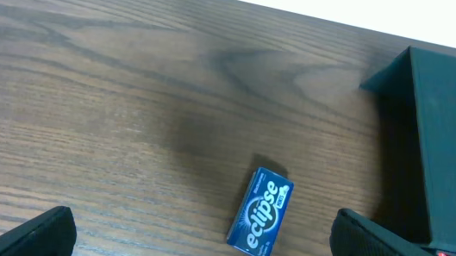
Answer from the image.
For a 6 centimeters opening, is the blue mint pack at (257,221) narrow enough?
yes
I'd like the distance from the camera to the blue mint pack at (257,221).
25.2 centimeters or so.
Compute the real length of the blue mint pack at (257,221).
Looks like 7.5 centimeters.
